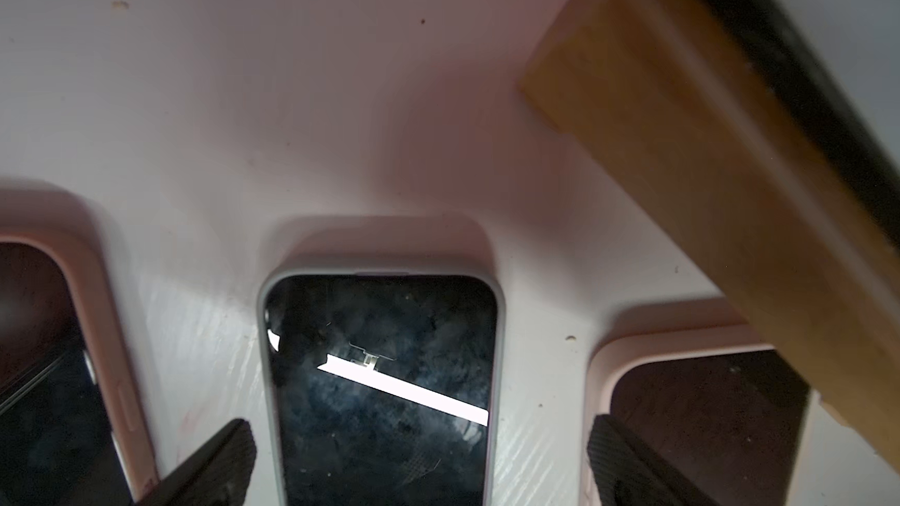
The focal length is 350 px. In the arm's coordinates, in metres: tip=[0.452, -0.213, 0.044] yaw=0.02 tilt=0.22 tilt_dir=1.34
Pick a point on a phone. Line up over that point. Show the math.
Phone: at (382, 344)
Going straight down, the gripper lands at: (418, 373)
Gap right in the picture ≈ -0.012 m
Gap up in the picture ≈ 0.011 m
Picture right, in the arm's axes = (cos(yaw), sin(yaw)) = (cos(0.02), sin(0.02)) = (1.000, 0.020)
Picture up, in the arm's axes = (-sin(yaw), cos(yaw)) = (-0.020, 1.000)
Move = gap right * picture right + gap up * picture up = -0.012 * (1.000, 0.020) + 0.011 * (-0.020, 1.000) = (-0.012, 0.011) m
Target = tip + move = (0.452, -0.213) + (-0.012, 0.011) = (0.440, -0.202) m
Length of the move = sqrt((-0.012)^2 + 0.011^2) = 0.016 m
Lined up before the move (within 0.02 m)? 0.016 < 0.02, so yes
